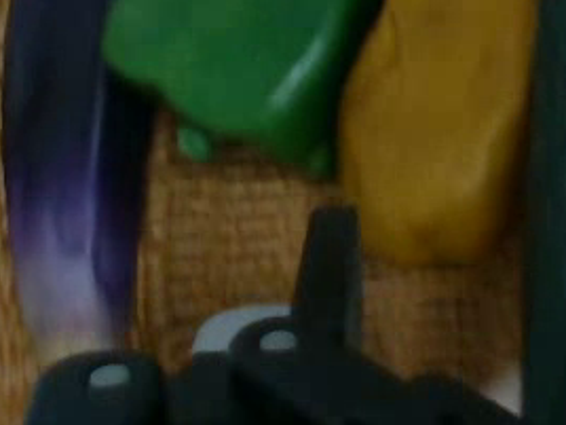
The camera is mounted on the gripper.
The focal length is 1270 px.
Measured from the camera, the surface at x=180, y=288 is 355 mm away.
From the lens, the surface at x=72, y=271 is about 337 mm away.
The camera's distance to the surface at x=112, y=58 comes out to 323 mm.
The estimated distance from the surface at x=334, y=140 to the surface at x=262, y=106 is 23 mm.
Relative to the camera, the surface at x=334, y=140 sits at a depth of 318 mm.
